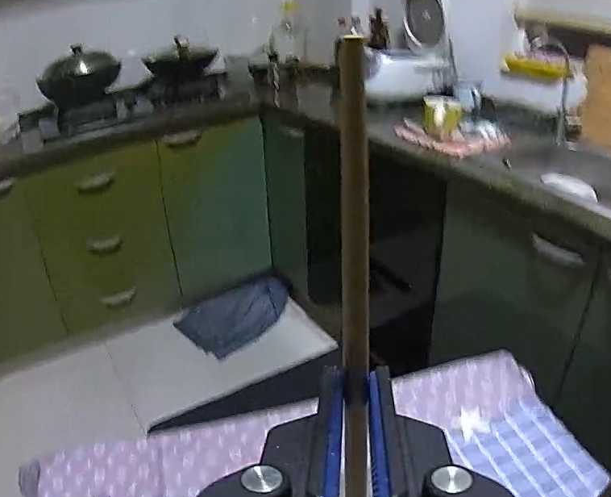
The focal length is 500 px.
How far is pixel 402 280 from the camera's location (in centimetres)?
134.1

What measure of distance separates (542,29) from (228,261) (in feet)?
4.702

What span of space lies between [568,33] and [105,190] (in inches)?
61.76

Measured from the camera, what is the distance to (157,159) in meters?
1.619

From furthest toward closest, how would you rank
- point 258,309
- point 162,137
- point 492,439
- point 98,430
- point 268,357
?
1. point 258,309
2. point 268,357
3. point 162,137
4. point 98,430
5. point 492,439

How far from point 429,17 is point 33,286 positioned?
5.413ft

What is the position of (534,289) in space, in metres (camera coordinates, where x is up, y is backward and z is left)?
(-0.082, -0.940, -0.469)

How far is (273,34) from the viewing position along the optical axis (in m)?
2.188

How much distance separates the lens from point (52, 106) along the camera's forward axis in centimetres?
176.2

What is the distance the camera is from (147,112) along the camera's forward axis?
1630 mm

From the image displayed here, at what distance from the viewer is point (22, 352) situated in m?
1.615

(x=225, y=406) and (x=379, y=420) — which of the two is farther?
(x=225, y=406)

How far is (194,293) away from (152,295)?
17.8 centimetres

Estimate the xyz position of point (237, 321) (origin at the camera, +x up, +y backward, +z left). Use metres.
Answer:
(-0.282, -1.909, 0.267)

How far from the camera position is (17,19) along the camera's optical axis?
5.154 ft

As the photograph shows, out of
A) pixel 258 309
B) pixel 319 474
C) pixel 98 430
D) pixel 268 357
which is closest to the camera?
pixel 319 474

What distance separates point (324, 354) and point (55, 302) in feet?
3.255

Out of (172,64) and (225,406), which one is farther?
(172,64)

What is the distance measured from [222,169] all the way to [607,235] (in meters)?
1.332

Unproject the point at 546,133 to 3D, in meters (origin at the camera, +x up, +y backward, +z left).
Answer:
(0.339, -1.289, -0.692)

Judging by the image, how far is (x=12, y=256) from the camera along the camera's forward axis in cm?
146.0

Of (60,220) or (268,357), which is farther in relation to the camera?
(268,357)

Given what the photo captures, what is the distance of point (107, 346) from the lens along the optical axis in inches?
70.71
